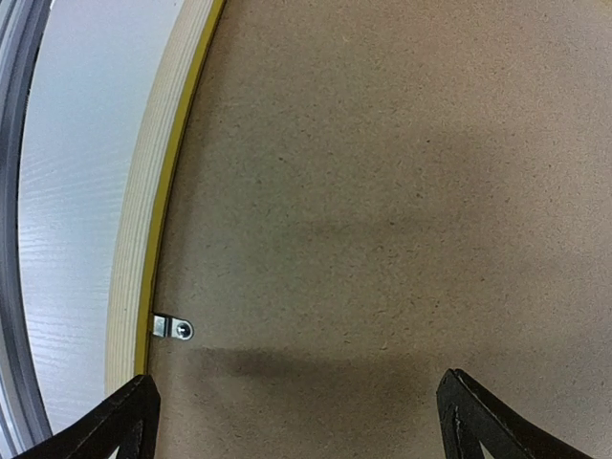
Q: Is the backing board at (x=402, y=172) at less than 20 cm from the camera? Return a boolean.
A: True
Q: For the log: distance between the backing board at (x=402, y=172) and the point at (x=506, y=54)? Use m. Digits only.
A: 0.078
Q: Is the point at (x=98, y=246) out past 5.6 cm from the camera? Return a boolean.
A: True
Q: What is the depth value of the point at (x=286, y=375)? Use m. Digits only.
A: 0.115
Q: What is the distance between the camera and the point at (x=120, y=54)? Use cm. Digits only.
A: 13.3
